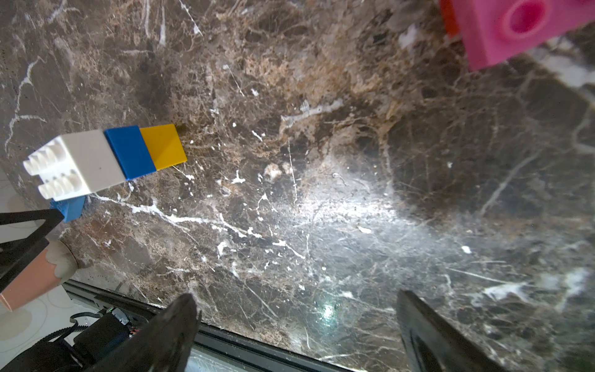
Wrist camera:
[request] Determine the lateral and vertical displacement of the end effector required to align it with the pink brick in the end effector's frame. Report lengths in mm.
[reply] right: 58; up: 99
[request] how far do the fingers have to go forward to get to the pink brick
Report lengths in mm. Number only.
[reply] 9
